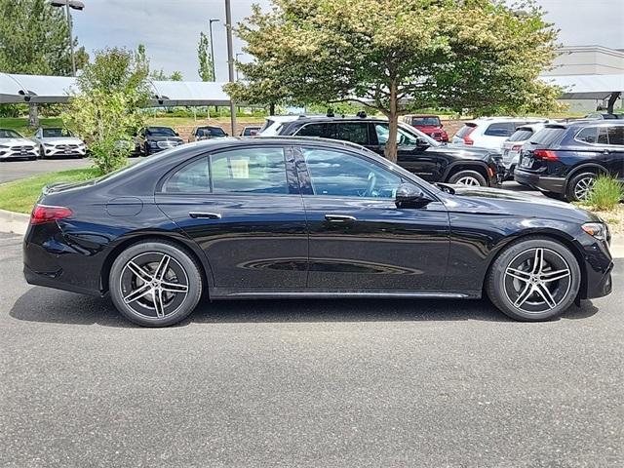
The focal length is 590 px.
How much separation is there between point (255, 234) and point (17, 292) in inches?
106

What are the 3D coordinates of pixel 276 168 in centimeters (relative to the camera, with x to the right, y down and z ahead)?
(-30, -55, 490)

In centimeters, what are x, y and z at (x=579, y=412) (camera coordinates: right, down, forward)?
(152, 102, 334)

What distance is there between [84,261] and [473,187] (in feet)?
11.7

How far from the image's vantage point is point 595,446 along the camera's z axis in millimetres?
3002

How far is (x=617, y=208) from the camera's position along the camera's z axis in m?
9.29

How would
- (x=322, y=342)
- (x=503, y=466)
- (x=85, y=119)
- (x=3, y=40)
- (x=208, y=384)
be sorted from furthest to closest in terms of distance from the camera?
(x=3, y=40), (x=85, y=119), (x=322, y=342), (x=208, y=384), (x=503, y=466)

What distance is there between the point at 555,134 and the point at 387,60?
11.2 feet

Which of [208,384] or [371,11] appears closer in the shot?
[208,384]

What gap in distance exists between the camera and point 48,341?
4.45 m

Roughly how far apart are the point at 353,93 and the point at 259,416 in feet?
31.1

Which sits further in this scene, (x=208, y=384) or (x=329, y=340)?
(x=329, y=340)

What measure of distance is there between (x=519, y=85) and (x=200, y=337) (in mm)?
8784

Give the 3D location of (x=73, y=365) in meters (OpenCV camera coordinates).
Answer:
(-1.63, 0.90, 4.01)

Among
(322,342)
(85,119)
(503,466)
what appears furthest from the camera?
(85,119)

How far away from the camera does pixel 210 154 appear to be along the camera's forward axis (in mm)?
4898

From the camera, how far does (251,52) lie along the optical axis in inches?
468

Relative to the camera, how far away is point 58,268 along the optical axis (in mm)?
4754

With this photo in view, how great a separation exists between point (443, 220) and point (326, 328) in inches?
50.4

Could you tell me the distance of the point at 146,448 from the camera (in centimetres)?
298

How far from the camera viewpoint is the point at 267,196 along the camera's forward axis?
4.80 metres

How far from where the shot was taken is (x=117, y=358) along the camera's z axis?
163 inches

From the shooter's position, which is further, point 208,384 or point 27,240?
point 27,240
